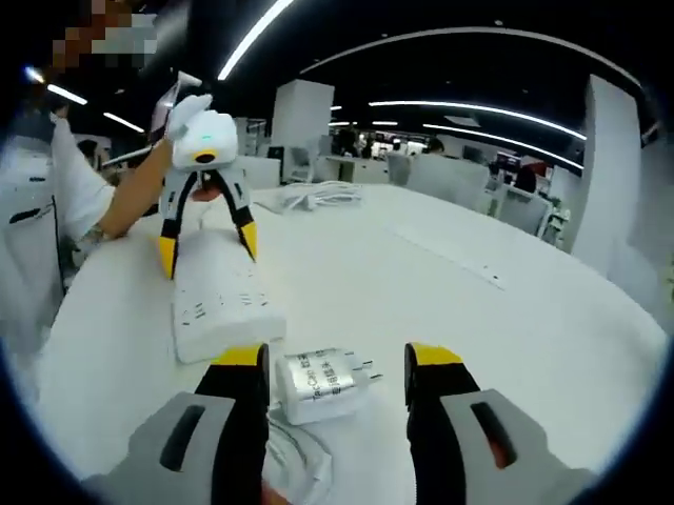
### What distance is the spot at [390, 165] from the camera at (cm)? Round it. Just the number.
227

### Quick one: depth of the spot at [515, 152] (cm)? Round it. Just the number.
335

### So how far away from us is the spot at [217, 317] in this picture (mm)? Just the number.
142

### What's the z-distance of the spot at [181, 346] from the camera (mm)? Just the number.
121

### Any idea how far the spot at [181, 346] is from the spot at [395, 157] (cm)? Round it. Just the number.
239

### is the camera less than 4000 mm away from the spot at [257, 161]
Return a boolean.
true

